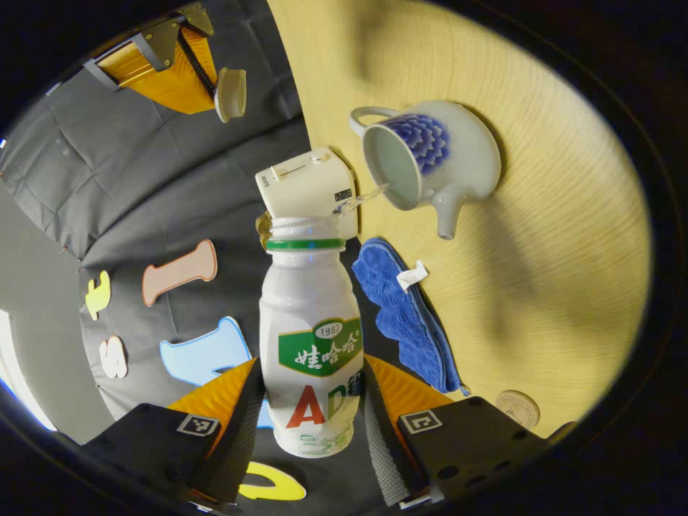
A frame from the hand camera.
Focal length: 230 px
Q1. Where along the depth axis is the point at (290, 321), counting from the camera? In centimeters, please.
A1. ~9.2 cm

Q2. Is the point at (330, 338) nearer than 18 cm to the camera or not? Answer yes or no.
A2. yes

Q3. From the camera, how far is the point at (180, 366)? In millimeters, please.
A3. ~451 mm

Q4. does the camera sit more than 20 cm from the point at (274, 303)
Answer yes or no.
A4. no

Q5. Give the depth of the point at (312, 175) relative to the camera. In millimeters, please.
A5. ~362 mm

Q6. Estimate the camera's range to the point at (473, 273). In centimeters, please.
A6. ~21.4 cm

